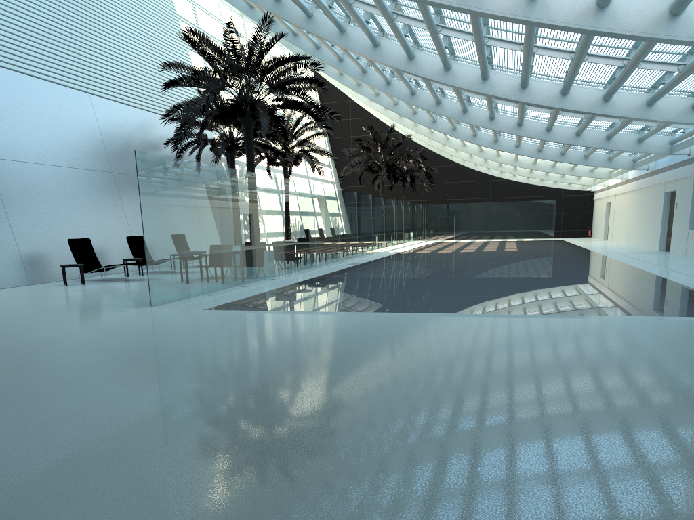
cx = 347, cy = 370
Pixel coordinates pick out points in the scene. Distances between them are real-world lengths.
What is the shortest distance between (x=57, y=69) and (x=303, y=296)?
12554mm

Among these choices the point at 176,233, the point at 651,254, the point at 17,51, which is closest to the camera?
the point at 176,233

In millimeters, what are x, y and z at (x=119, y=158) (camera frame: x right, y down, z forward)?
(-7737, -7213, 20106)

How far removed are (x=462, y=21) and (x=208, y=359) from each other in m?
9.38

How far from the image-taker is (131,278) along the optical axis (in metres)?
16.8

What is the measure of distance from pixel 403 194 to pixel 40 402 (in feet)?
132

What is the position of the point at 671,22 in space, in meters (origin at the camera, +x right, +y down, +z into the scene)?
(4.44, -4.76, 8.09)

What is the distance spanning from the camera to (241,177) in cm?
1387

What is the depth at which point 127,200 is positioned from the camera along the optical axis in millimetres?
20118

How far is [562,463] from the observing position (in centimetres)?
335

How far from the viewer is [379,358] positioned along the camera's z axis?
608 cm

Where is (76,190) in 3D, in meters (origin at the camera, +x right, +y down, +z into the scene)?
(-8.14, -5.41, 17.81)

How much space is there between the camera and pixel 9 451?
12.3 ft

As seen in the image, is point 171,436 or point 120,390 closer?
point 171,436

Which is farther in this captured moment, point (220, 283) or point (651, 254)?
point (651, 254)

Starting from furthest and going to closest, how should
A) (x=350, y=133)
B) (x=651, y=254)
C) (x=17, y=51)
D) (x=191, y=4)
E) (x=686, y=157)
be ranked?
(x=350, y=133), (x=191, y=4), (x=651, y=254), (x=686, y=157), (x=17, y=51)

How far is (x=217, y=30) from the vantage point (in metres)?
29.6

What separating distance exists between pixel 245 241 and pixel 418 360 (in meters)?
9.34

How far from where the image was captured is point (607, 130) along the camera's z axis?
20.0m

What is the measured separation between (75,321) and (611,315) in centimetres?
806

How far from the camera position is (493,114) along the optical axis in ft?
62.6

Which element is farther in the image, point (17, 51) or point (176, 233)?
point (17, 51)

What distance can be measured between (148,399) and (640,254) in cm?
2136
